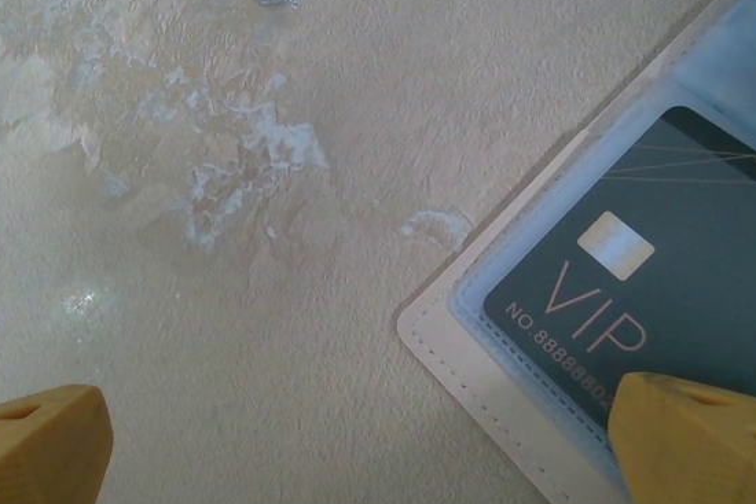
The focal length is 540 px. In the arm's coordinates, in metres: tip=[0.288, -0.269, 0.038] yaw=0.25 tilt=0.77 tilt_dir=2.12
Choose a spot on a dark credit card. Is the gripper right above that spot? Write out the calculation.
Dark credit card: pixel (667, 279)
Going straight down, the gripper lands at: (385, 393)
Gap right in the picture ≈ 0.056 m
Gap up in the picture ≈ 0.022 m
Picture right, in the arm's axes = (cos(yaw), sin(yaw)) = (cos(0.25), sin(0.25)) = (0.969, 0.247)
Picture up, in the arm's axes = (-sin(yaw), cos(yaw)) = (-0.247, 0.969)
Move = gap right × picture right + gap up × picture up = 0.056 × (0.969, 0.247) + 0.022 × (-0.247, 0.969) = (0.049, 0.035) m
New position = tip + move = (0.288, -0.269) + (0.049, 0.035) = (0.337, -0.234) m
Distance to move = √(0.049² + 0.035²) = 0.060 m
Lined up (within 0.02 m)? 0.060 ≥ 0.02, so no
